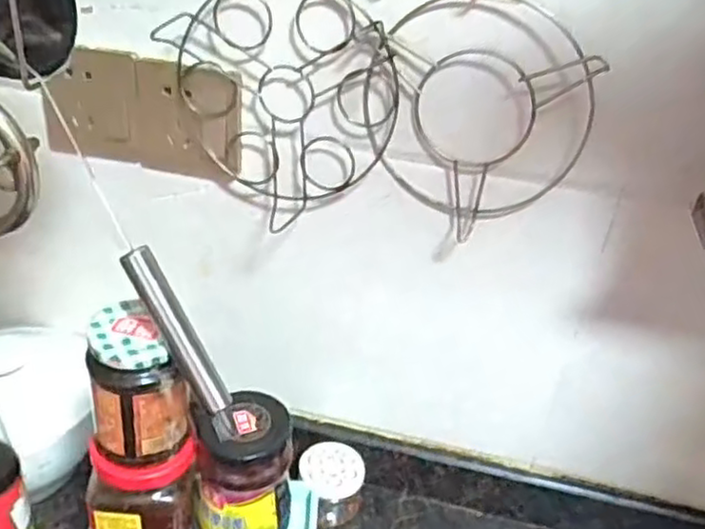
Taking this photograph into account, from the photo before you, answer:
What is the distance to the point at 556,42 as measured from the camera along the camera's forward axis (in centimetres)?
47.7

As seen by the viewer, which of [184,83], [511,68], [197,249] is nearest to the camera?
[511,68]

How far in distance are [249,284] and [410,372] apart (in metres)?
0.180

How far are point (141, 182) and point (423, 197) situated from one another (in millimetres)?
256

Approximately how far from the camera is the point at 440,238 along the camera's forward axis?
1.934ft

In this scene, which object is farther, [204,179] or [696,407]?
[696,407]

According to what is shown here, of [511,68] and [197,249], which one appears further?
[197,249]

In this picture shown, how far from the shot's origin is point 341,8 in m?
0.505

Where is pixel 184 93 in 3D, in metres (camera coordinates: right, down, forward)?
(-0.134, -0.136, 0.555)

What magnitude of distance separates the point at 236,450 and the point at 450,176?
0.856 feet

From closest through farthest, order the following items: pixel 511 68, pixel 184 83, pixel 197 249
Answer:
pixel 511 68, pixel 184 83, pixel 197 249

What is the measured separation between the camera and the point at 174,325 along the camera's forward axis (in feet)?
1.355

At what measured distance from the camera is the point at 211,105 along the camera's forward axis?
556 mm

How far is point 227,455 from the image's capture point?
0.466 m

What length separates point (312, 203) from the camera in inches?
23.26

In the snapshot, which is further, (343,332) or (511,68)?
(343,332)

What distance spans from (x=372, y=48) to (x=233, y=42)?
0.108 metres

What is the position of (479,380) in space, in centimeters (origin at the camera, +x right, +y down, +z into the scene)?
(12.3, 11.3, 67.2)

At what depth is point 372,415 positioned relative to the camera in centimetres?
70.5

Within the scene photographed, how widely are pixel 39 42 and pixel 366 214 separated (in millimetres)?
282

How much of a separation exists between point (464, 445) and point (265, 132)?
1.208 feet

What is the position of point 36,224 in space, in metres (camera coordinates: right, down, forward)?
(-0.310, -0.040, 0.686)

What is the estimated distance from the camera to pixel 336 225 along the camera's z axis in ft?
1.993
